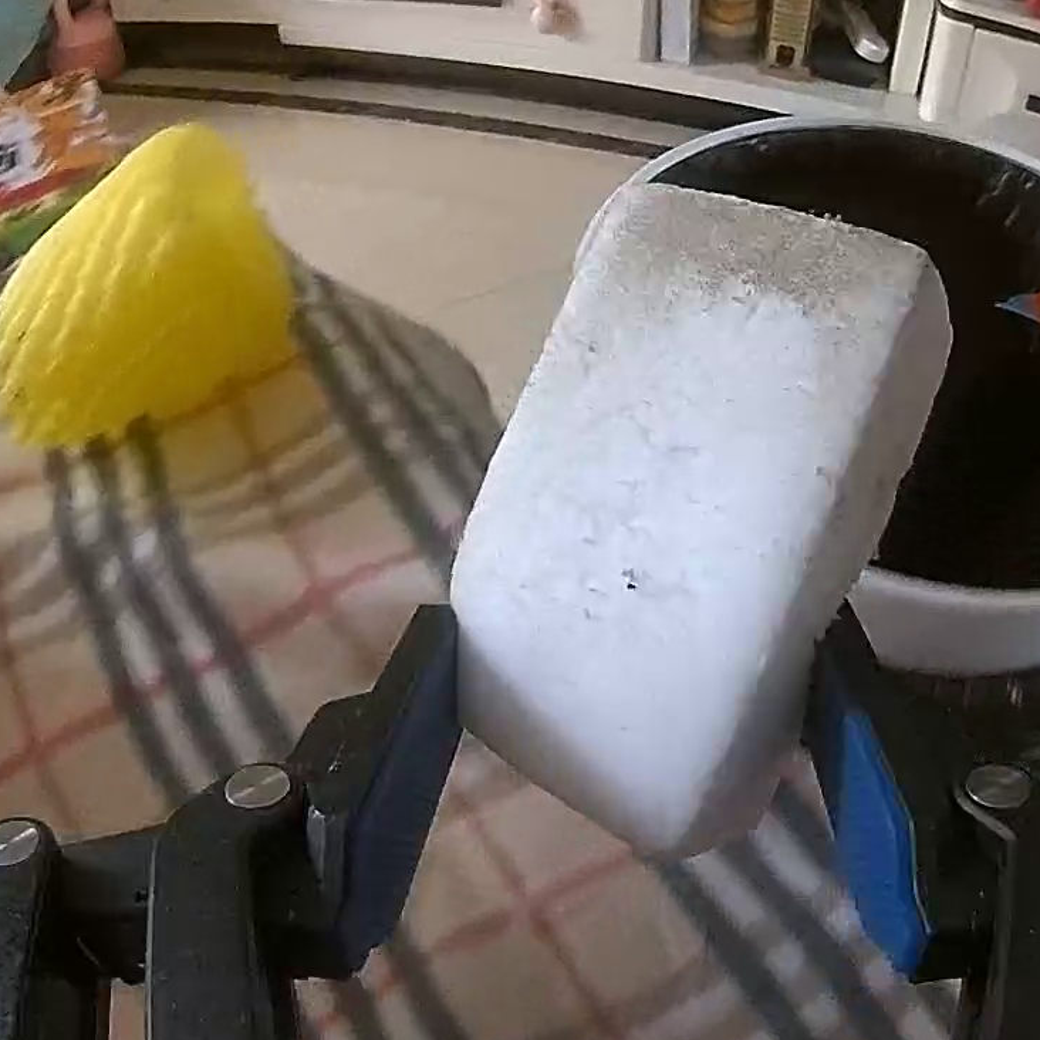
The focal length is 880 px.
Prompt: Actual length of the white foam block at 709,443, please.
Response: Approximately 0.077m.

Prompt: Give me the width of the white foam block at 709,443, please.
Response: That'd be about 0.048m.

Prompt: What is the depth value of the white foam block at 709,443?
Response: 0.099m from the camera.

